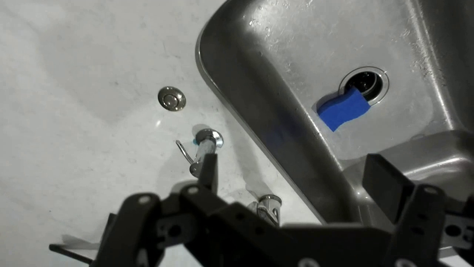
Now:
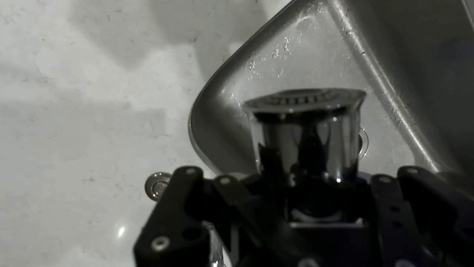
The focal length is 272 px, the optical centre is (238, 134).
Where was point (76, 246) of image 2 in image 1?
[107, 132]
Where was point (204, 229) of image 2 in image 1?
on the gripper
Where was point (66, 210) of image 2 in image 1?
[99, 104]
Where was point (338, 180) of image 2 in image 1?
moved
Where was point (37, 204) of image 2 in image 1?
[77, 95]
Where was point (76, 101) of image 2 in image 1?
[103, 14]
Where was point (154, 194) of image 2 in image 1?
[165, 103]
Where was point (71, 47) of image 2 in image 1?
out of view
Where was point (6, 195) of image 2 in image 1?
[55, 84]
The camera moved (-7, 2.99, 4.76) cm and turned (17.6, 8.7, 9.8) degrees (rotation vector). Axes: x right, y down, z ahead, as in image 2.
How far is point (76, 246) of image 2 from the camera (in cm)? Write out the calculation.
Match in image 1: (107, 132)
Lens distortion: small
Without the rotation = (107, 132) rotated by (-17.6, -8.7, -9.8) degrees = (51, 253)
Shift in x = 51 - 76 = -25 px
Pixels from centre = 51 - 238 = -187 px
Depth = (focal length · move right - pixels from centre · move ahead) / shift = (272 · (-7) - (-187) · 4.76) / (-25) = (-1904 - (-890.12)) / (-25) = -1013.88 / (-25) = 40.6 cm
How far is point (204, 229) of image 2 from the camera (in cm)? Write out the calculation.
Match in image 1: it moves with the camera, so can't triangulate
Depth by eye ≈ 9.3 cm
